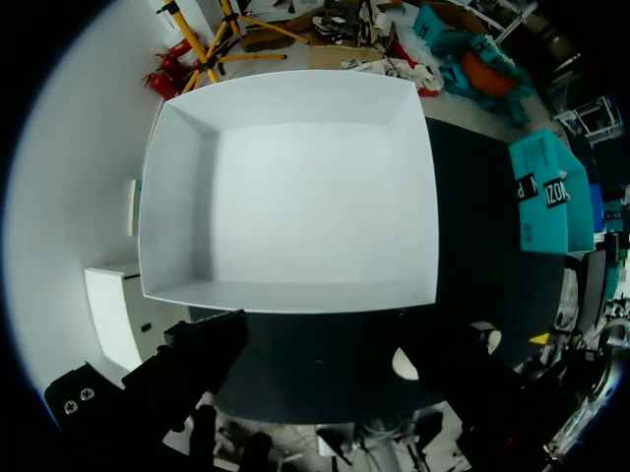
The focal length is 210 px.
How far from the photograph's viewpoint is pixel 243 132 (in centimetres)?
33.7

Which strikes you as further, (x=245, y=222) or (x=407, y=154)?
(x=245, y=222)

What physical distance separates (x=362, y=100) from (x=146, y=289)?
0.421 metres

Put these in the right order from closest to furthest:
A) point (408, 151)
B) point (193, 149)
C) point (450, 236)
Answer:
point (408, 151)
point (193, 149)
point (450, 236)

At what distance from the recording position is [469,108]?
1.108m

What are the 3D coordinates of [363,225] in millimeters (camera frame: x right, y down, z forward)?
(72, -26, 342)

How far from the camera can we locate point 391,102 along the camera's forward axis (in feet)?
0.850

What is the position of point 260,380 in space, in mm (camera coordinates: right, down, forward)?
(-124, 286, 347)

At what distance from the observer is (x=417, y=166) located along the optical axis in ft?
0.773

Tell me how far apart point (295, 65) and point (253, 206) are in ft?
4.603

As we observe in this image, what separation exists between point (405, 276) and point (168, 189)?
39.2 cm

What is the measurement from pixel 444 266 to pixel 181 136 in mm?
535

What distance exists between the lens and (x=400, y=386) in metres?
0.349

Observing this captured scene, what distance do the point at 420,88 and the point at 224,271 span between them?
156.4cm

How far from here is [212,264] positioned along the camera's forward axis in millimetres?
341

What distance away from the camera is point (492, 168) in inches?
13.62

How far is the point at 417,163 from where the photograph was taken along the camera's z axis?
23.6 centimetres

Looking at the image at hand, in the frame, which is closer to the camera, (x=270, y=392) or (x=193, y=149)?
(x=193, y=149)

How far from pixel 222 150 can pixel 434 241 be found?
1.243 feet

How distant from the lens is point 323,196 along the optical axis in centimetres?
34.1

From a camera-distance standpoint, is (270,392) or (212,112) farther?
(270,392)

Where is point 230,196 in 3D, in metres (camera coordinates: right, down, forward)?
(-0.159, -0.080, 0.339)

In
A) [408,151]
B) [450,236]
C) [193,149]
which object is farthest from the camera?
[450,236]
